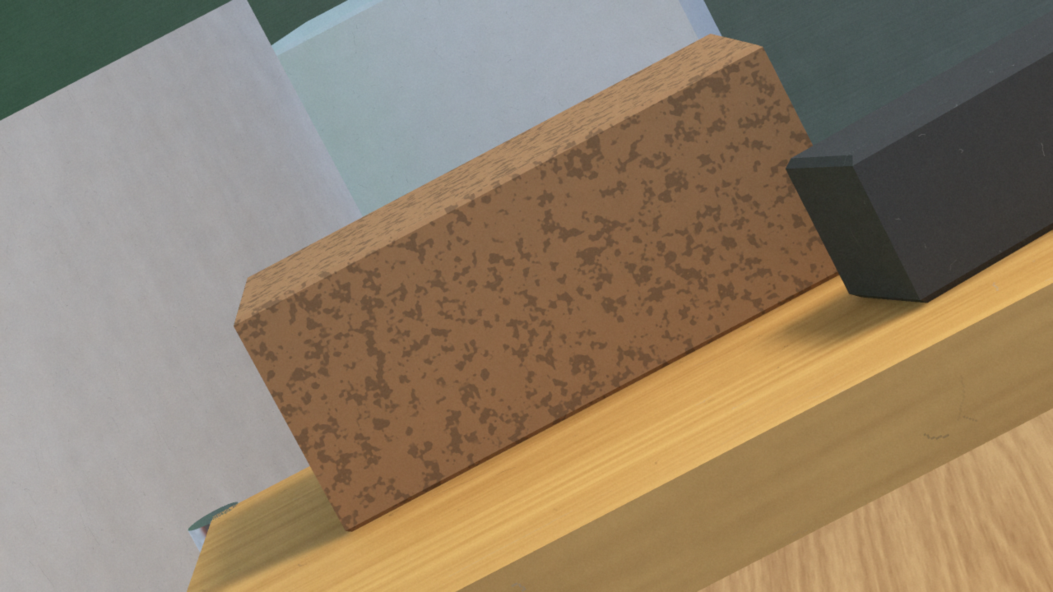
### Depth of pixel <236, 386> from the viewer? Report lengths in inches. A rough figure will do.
Approximately 62 in.

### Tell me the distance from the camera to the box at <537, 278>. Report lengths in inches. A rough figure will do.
Approximately 18 in.

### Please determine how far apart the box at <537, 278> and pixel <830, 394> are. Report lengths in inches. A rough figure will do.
Approximately 3 in.

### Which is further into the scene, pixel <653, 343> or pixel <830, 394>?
Pixel <653, 343>.

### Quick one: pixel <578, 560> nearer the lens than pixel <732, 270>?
Yes.

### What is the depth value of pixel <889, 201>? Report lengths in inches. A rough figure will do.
Approximately 16 in.

